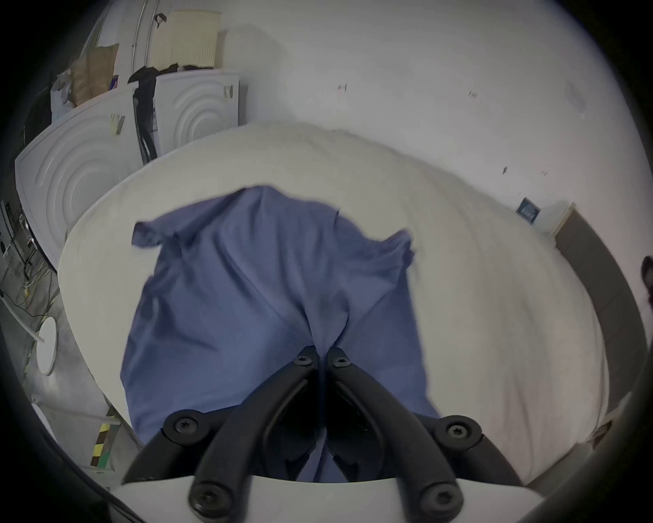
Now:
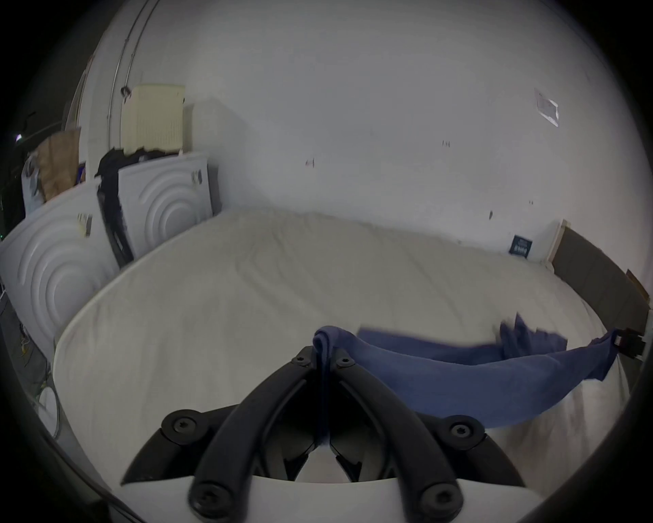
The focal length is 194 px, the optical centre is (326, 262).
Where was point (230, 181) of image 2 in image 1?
[258, 99]
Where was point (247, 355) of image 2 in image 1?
[289, 193]
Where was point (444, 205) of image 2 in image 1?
[463, 149]
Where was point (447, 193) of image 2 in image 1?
[467, 138]
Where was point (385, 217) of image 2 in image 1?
[407, 147]
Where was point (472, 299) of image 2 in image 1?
[480, 216]
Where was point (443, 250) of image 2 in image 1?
[457, 182]
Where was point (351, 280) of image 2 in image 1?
[377, 171]
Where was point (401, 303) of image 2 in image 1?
[420, 194]
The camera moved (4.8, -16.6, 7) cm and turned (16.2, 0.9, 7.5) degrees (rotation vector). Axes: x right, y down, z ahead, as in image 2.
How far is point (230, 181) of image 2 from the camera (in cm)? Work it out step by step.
Match in image 1: (258, 99)
Lens distortion: too large to triangulate
Estimated depth ≈ 103.1 cm
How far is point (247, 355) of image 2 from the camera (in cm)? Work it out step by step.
Match in image 1: (289, 193)
Lens distortion: too large to triangulate
Estimated depth ≈ 27.3 cm
